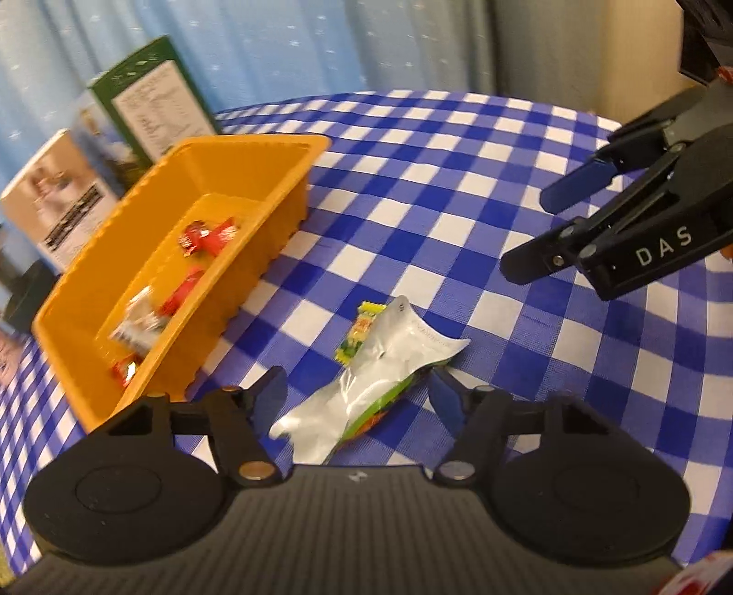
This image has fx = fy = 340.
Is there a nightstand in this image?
no
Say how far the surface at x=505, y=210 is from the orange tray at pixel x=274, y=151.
7.8 in
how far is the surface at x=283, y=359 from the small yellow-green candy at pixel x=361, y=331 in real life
2.3 in
